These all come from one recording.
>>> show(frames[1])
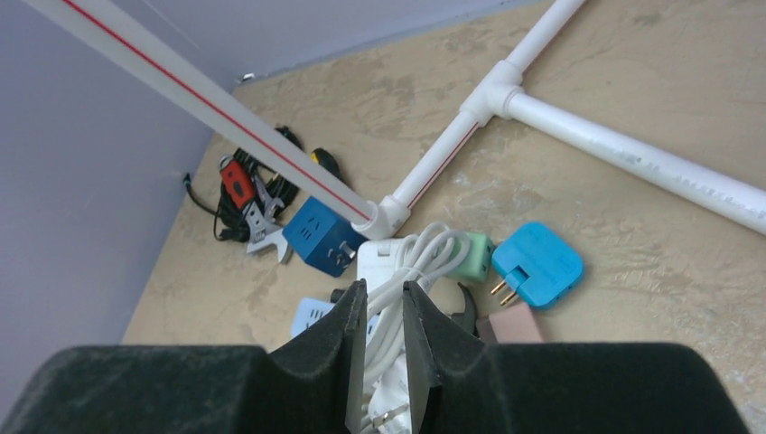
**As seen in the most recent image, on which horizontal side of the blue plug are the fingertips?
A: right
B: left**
B

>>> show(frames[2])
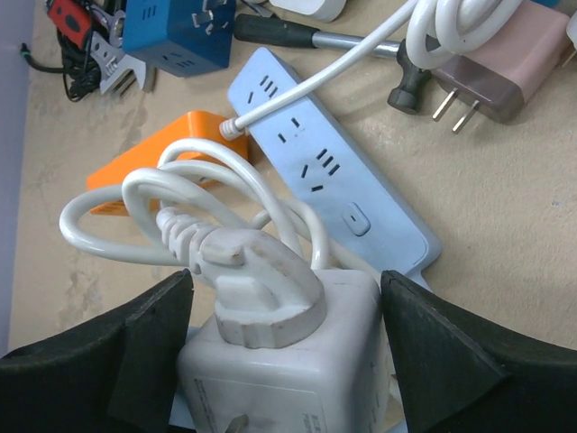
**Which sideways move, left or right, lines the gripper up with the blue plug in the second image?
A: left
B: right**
A

